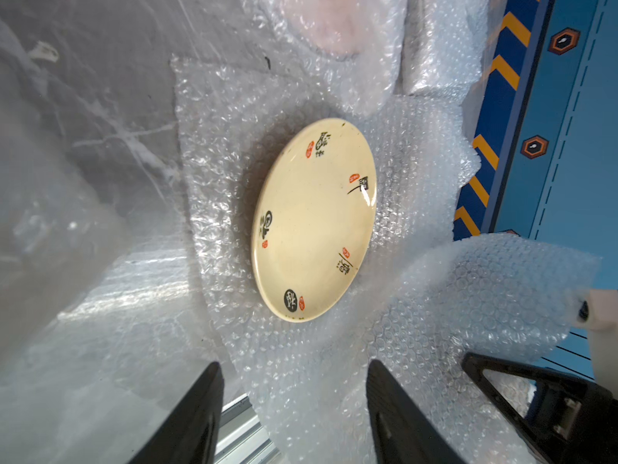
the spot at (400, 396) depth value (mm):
78
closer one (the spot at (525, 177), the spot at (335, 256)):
spot at (335, 256)
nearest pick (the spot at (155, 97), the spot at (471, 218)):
spot at (155, 97)
